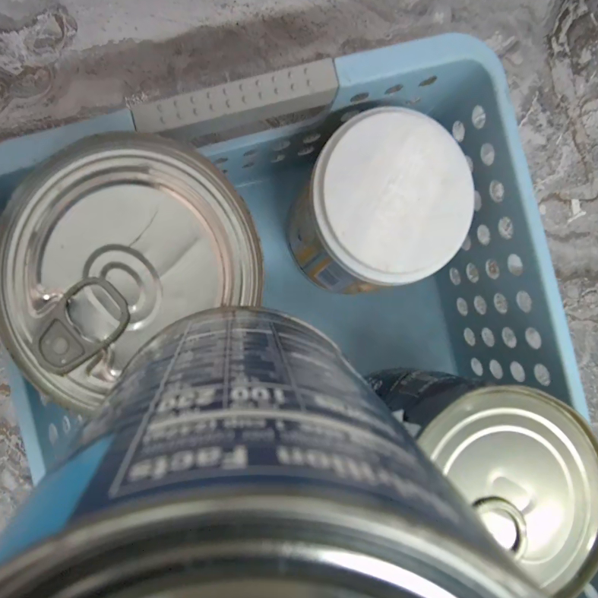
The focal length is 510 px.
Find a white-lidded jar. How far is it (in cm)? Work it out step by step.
Position in the image: (384, 206)
Edges: (314, 169), (460, 246)
Span in pixels = sqrt((460 - 314)^2 + (246 - 169)^2) = 165 px
Actual span ≈ 6.4 cm
Distance = focal length * actual span / span in pixels = 510 * 6.4 / 165 = 19.8 cm
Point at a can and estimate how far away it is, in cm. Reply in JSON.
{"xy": [510, 444], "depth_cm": 17.0}
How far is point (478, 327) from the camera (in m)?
0.246
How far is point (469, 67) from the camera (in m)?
0.199
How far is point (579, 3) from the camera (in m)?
0.285
